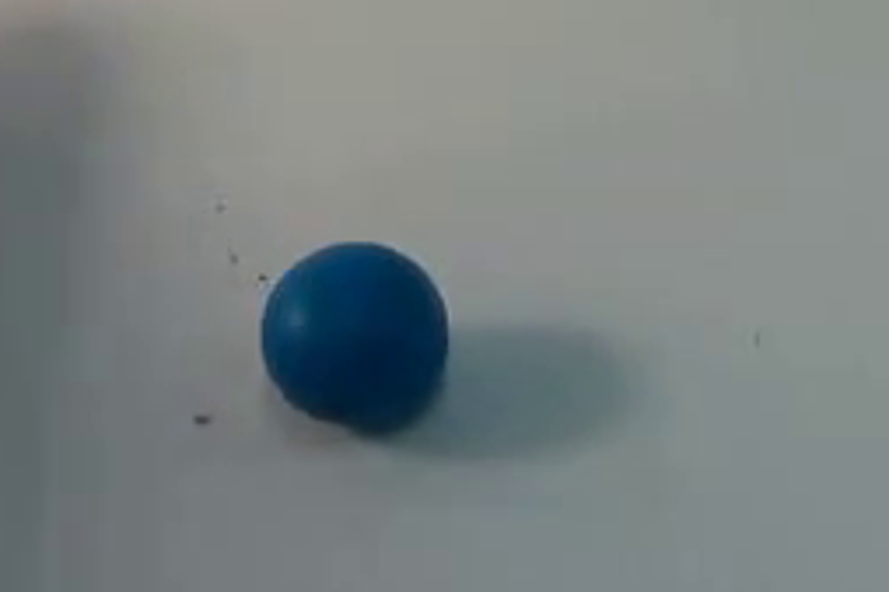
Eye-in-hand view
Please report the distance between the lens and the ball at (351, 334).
Depth: 45.6 cm.
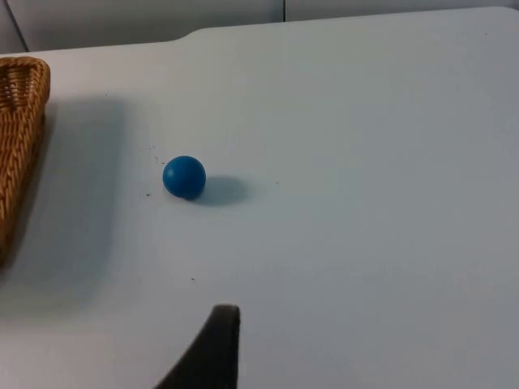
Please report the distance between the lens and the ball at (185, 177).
Depth: 45.7 cm.
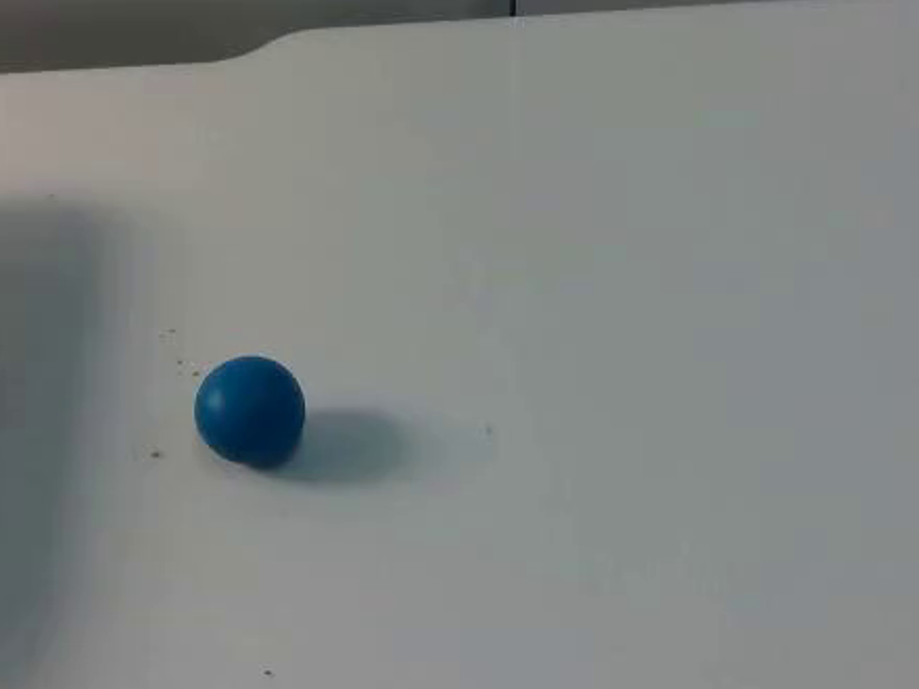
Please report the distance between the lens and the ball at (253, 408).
Depth: 45.7 cm.
